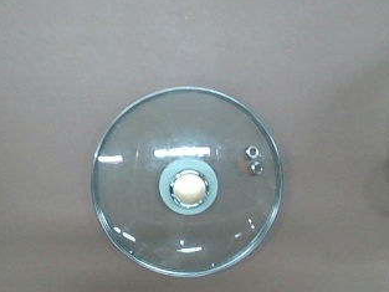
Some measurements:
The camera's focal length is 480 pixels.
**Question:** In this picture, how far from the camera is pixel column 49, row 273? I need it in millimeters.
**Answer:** 605 millimeters

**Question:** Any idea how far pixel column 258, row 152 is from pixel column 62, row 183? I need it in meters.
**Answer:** 0.248 meters

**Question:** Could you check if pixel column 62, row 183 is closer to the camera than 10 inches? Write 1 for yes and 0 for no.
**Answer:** 0

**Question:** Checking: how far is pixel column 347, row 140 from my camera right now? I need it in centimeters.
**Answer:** 61.7 centimeters

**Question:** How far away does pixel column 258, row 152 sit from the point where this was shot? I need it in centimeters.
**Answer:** 61.0 centimeters

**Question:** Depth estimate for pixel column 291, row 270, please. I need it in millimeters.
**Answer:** 624 millimeters

